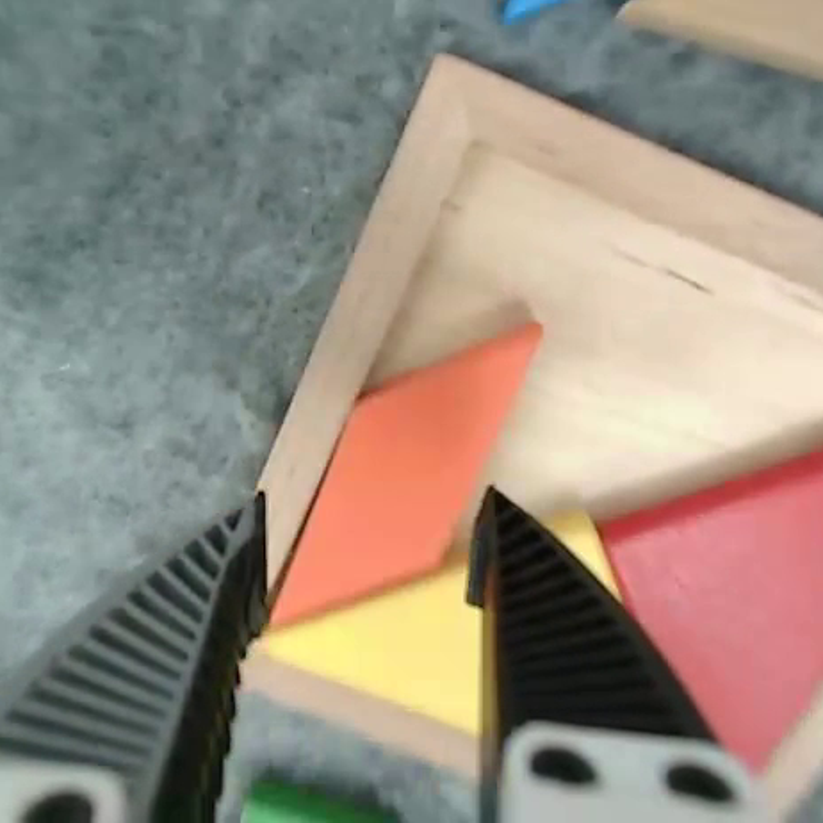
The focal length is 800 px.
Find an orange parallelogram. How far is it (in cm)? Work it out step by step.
Location: (408, 469)
Edges: (337, 445), (468, 502)
Apparent size = sqrt((468 - 337)^2 + (502 - 445)^2) = 143 px
Physical size ≈ 2.6 cm
Distance from the camera = focal length * physical size / apparent size = 800 * 2.6 / 143 = 14.5 cm
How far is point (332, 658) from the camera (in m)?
0.158
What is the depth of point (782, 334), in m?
0.139
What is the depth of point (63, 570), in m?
0.167
